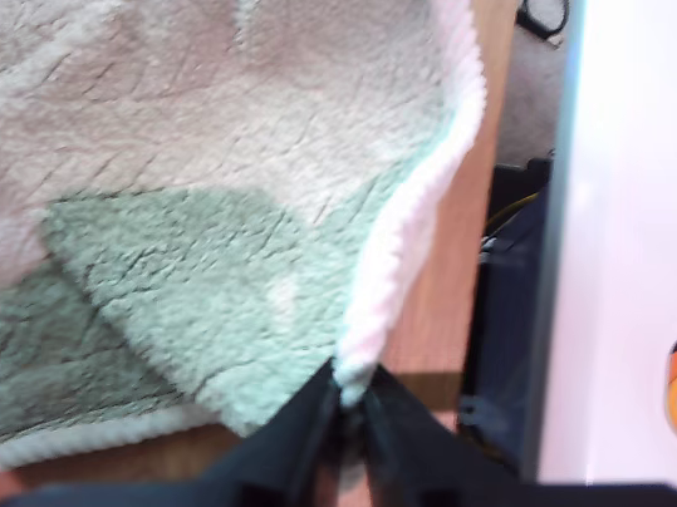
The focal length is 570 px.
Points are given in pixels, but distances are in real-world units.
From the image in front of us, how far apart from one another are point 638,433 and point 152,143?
0.219m

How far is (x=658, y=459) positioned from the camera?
0.714 ft

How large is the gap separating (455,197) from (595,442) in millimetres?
109

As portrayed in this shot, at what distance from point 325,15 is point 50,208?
0.436 ft

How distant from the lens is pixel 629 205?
23.7 centimetres

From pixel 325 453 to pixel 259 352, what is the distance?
0.113m

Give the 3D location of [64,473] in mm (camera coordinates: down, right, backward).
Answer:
(81, -101, -210)

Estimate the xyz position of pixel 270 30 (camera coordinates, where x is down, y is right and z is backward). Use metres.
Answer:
(-0.090, -0.027, -0.229)

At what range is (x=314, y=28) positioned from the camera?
0.759ft

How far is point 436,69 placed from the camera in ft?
0.748

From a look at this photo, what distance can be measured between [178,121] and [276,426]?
6.39 inches

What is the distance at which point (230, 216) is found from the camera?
8.75 inches

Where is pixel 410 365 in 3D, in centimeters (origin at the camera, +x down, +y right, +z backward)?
(4.5, 2.8, -22.6)

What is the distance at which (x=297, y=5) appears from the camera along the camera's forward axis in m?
0.230

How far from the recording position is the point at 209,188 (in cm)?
22.4

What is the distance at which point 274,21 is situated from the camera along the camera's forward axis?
0.229 meters

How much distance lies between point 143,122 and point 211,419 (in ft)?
0.389

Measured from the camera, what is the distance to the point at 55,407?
0.689 feet
